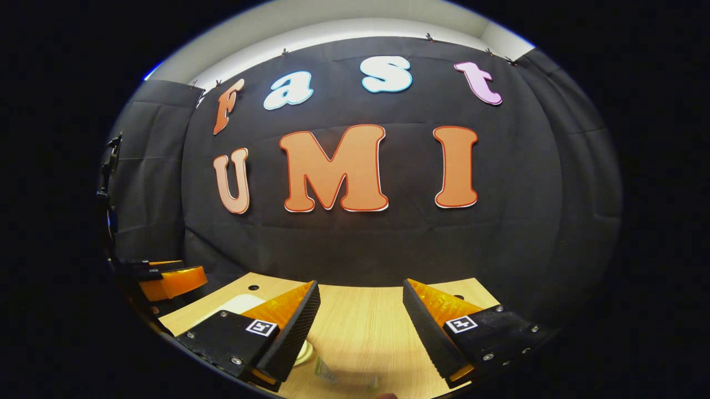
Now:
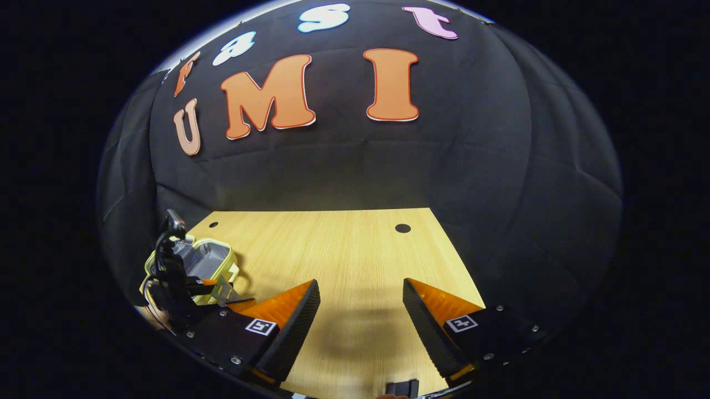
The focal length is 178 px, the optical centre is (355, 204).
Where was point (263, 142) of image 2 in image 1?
[327, 220]
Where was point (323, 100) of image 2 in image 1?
[395, 183]
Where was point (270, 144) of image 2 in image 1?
[334, 224]
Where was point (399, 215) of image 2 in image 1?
[451, 288]
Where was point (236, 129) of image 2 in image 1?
[297, 202]
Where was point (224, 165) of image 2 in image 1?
[274, 233]
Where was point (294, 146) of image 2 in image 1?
[362, 228]
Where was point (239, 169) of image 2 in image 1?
[293, 241]
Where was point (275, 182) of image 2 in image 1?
[334, 260]
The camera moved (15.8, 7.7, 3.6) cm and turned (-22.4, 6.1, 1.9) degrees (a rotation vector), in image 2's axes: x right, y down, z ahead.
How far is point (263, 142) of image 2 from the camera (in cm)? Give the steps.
In image 1: (327, 220)
Lens distortion: too large to triangulate
Depth ≈ 51.9 cm
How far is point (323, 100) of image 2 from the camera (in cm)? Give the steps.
In image 1: (395, 183)
Lens distortion: too large to triangulate
Depth ≈ 43.6 cm
